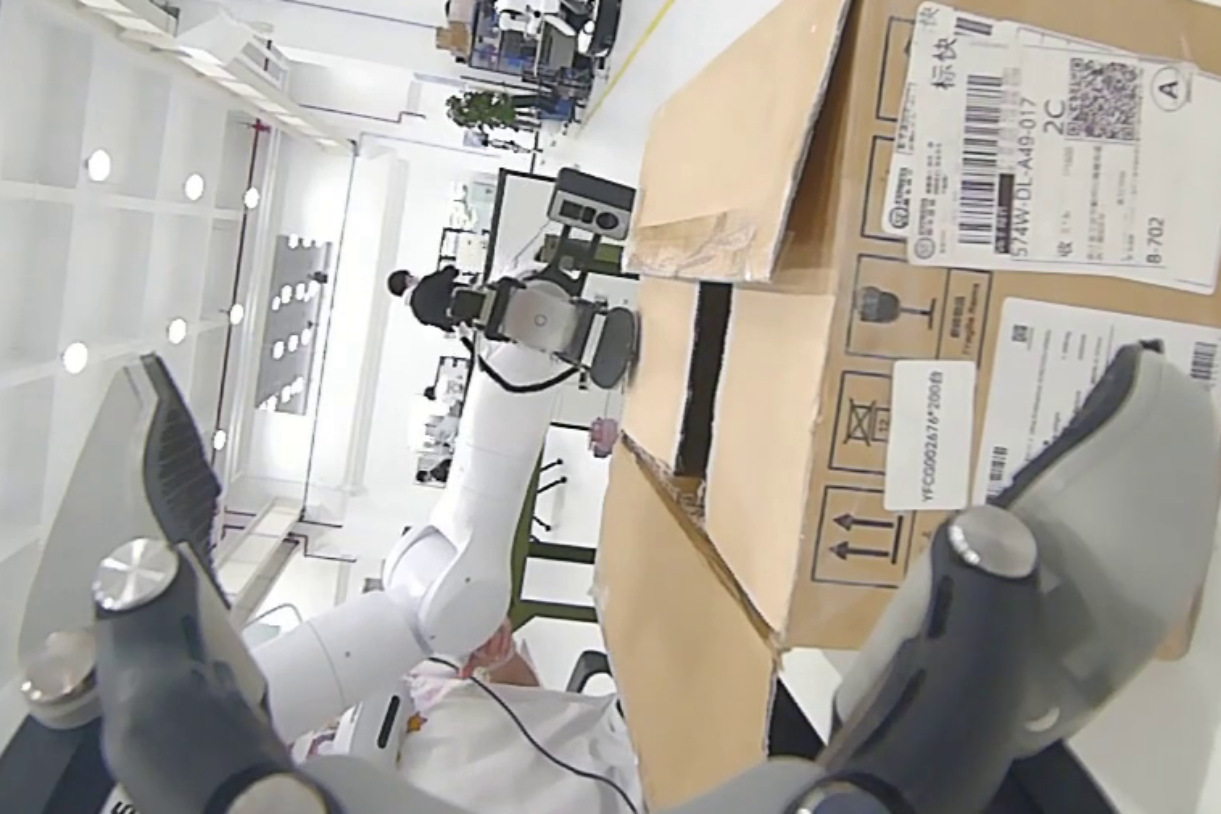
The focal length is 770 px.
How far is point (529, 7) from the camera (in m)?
5.853
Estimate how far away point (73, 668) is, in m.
0.076
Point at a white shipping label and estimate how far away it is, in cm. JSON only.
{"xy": [1063, 142], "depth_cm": 25.6}
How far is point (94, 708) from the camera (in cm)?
7.5
